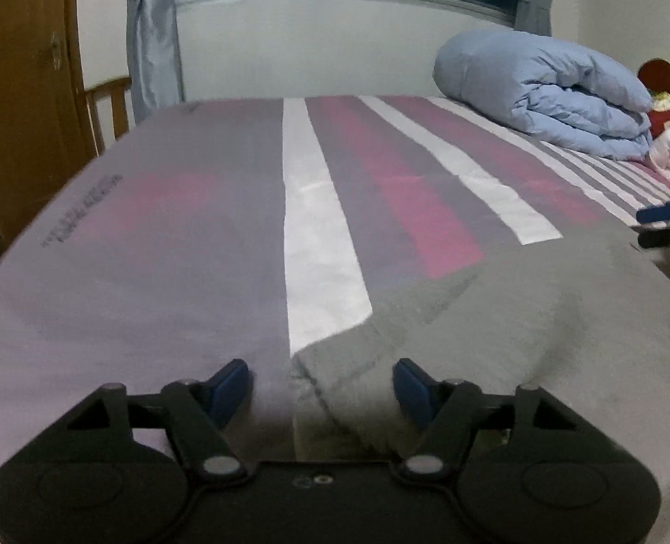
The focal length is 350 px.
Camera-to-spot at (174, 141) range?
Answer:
Estimated at 50.2 cm.
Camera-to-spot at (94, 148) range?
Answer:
Estimated at 107.9 cm.
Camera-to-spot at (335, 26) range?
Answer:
Estimated at 109.5 cm.
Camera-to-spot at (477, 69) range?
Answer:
Estimated at 66.3 cm.
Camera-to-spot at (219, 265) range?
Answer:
Estimated at 23.8 cm.
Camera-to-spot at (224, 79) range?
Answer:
Estimated at 112.3 cm.
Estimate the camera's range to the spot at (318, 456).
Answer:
It's roughly 13.5 cm from the lens.
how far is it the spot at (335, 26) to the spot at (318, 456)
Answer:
Roughly 141.3 cm in a straight line.
